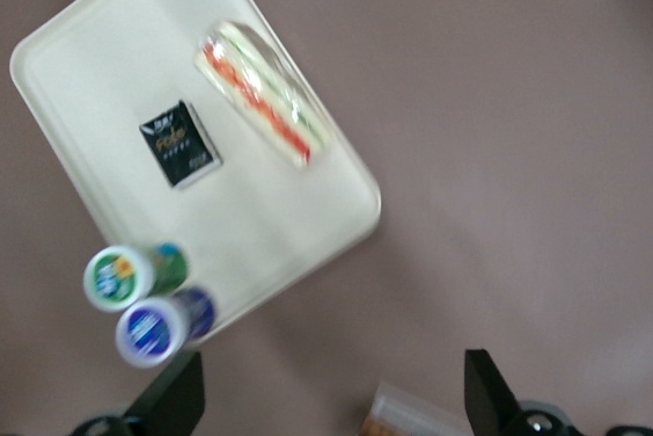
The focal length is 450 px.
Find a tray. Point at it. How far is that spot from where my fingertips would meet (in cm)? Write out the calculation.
Where the fingertips would meet: pixel (338, 354), depth ≈ 15.5 cm
Tray: pixel (108, 64), depth ≈ 48.1 cm
Forward = object depth − fingertip depth = 48.1 − 15.5 = 32.6 cm
Right of the fingertips ≈ -27.1 cm
Down from the fingertips ≈ -20.2 cm
Total distance = √(forward² + right² + down²) = √(32.6² + (-27.1)² + (-20.2)²) = 47.0 cm
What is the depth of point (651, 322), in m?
0.420
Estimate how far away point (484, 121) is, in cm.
43.8
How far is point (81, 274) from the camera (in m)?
0.482
